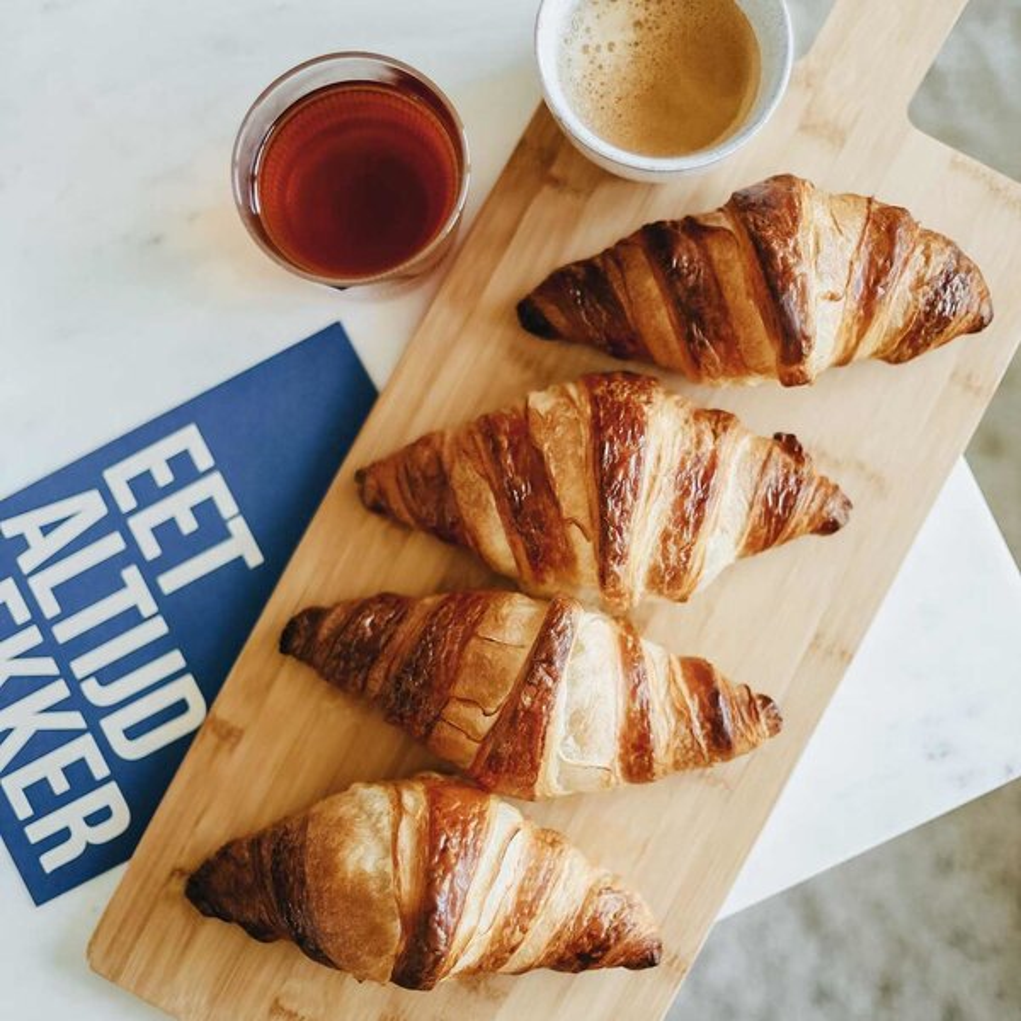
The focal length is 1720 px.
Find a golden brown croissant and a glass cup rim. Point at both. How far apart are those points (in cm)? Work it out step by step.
Golden brown croissant: at (530, 688), depth ≈ 50.5 cm
Glass cup rim: at (245, 169), depth ≈ 53.8 cm
Gap in the image plane ≈ 18.1 cm
Depth gap = 53.8 - 50.5 = 3.3 cm
Distance = √(gap in the image plane² + depth gap²) = √(18.1² + 3.3²) = 18.4 cm
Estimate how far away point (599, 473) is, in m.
0.509
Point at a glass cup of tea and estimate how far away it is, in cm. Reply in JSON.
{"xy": [351, 171], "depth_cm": 54.8}
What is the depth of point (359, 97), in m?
0.544
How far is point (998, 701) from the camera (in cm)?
59.6
